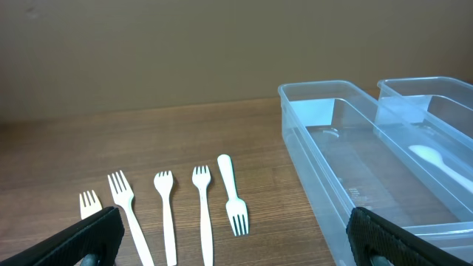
Suppose a calibration error shifted a marker from the white spoon seen at <426, 152> to the white fork seen at <122, 193>. In which direction is the shift, right or left?

left

If this photo were rotated 180 degrees, would the white fork seen at <122, 193> end up right of centre?

yes

If someone blew on the white spoon seen at <426, 152> from the side facing the middle of the photo, which way would it drift in the image, left or right?

right

